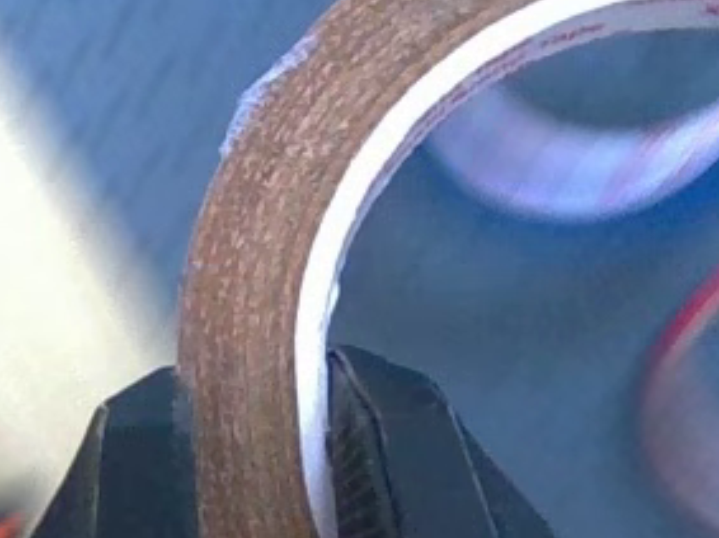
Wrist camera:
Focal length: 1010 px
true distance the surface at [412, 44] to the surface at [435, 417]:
4.1 centimetres
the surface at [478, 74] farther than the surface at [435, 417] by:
2.2 centimetres
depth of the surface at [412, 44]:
10.5 centimetres
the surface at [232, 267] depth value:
10.0 centimetres
